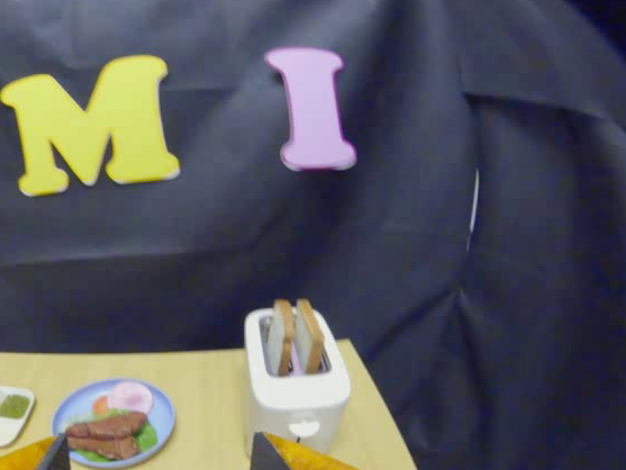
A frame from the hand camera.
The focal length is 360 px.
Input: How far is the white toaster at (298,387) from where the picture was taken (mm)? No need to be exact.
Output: 388 millimeters
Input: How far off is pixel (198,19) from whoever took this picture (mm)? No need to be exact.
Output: 603 millimeters
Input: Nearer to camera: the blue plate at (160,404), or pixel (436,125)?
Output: The blue plate at (160,404)
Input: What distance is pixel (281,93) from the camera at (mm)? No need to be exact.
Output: 690 millimeters
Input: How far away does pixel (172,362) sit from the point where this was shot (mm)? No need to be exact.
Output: 606 millimeters
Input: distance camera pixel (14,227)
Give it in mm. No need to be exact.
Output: 545 millimeters
